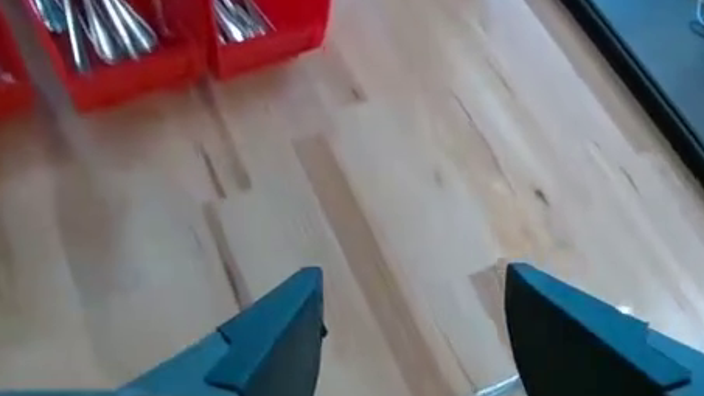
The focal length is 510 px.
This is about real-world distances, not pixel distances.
- how far away is pixel (x=5, y=328) from pixel (x=445, y=339)
A rough figure will do. Tell me briefly.
- approx 11 in
- Tell me the distance between pixel (x=347, y=219) and pixel (x=16, y=190). A rough figure will do. Tell me briefly.
- 9 in
- i need the depth for pixel (x=314, y=340)
A rough figure will do. Answer in a sentence.
- That's 4 in.
